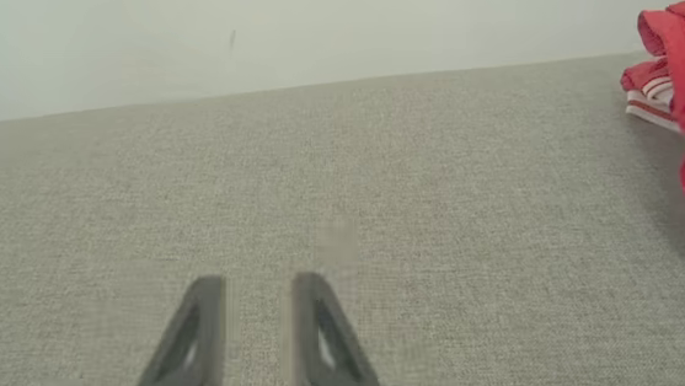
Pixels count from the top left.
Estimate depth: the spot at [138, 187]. The camera is 32.3 cm from the spot at [138, 187].
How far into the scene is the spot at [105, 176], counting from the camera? That's 34.2 cm.
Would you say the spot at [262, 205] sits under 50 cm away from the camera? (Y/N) Y
